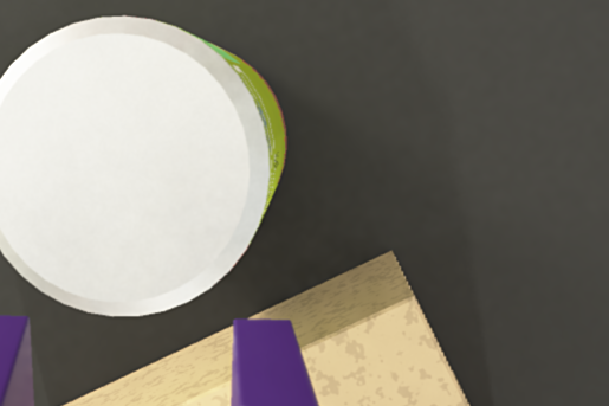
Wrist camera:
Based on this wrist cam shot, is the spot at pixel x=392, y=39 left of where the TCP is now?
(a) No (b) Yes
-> (a)
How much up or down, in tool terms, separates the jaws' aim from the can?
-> 0.5 inches up
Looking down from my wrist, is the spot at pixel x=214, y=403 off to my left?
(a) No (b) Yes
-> (a)
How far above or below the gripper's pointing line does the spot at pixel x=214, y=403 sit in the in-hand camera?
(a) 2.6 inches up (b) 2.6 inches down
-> (b)
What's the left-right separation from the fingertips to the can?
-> 0.2 inches left
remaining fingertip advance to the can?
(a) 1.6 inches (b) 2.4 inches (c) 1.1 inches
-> (b)
